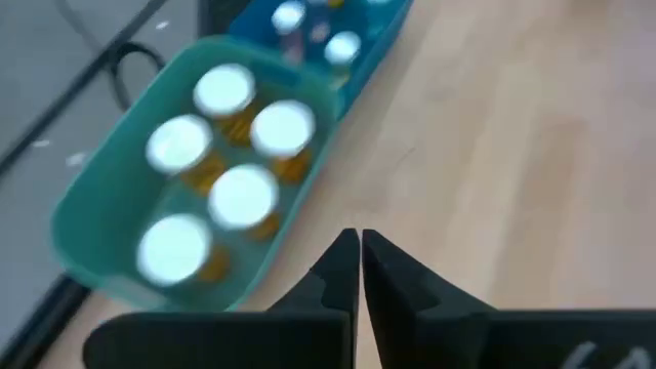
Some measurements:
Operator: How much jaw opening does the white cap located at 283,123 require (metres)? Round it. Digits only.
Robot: 0.05
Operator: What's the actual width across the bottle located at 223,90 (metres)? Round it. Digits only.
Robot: 0.05
